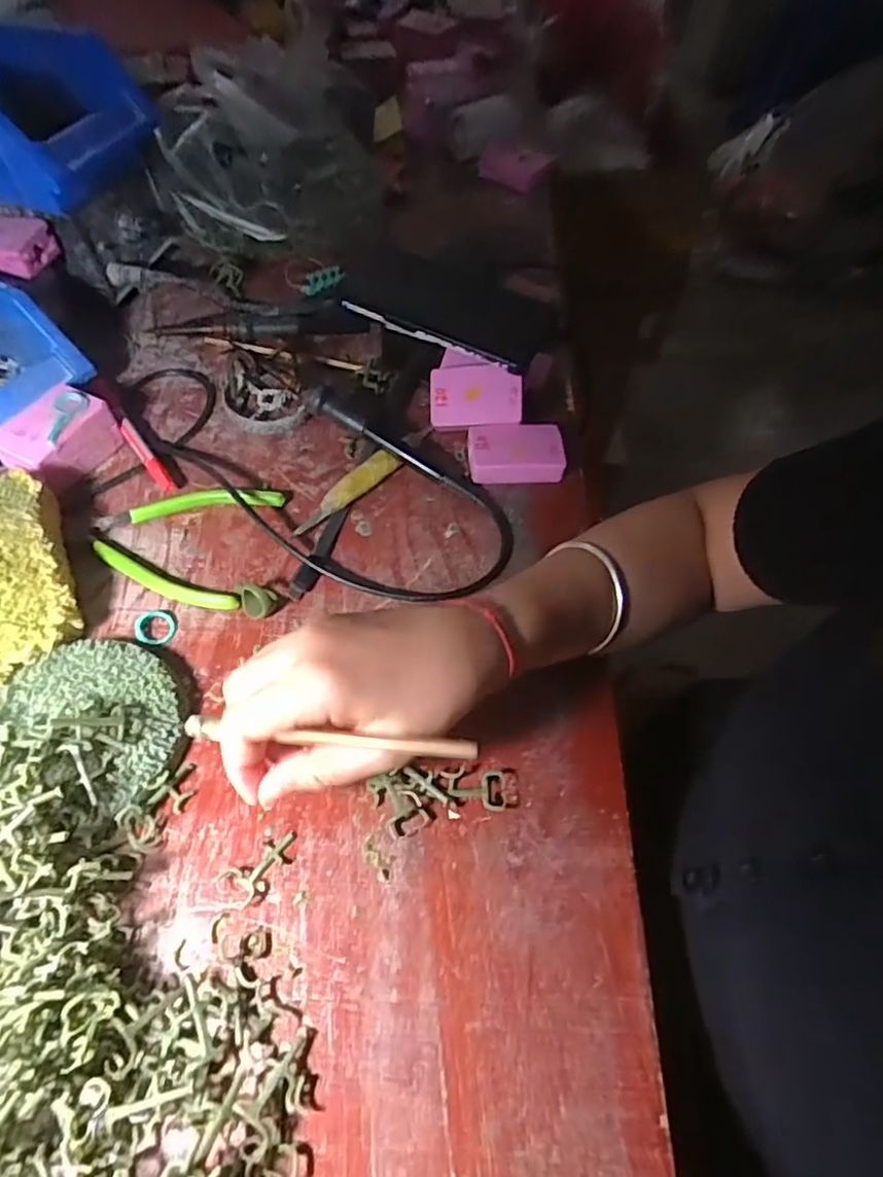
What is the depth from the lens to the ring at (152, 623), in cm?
37.9
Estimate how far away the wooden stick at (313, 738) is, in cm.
27.5
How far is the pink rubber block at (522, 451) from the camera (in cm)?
46.7
